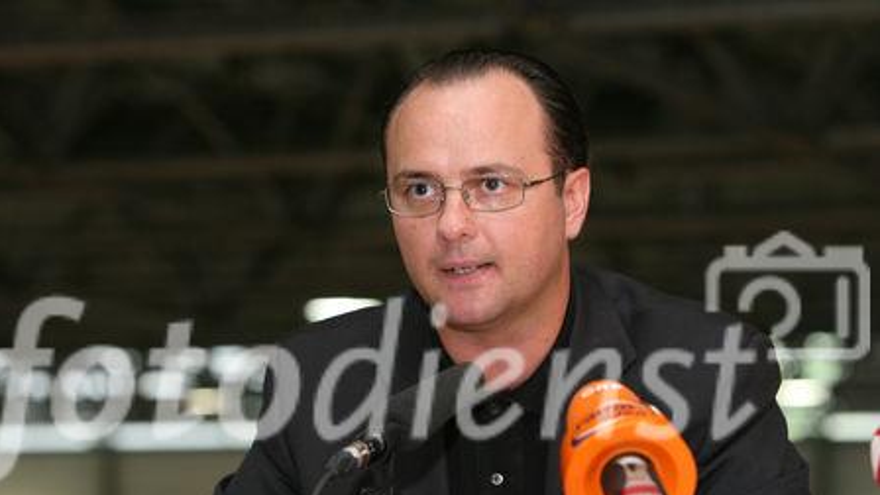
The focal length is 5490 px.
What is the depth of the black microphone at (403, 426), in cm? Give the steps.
Edge pixels: (324, 472), (470, 367)
True size parallel to the image plane ≈ 14.5 cm
Size in the image = sqrt((470 - 324)^2 + (472 - 367)^2) = 180 px
Distance = focal length * true size / size in the image = 5490 * 14.5 / 180 = 442.2 cm
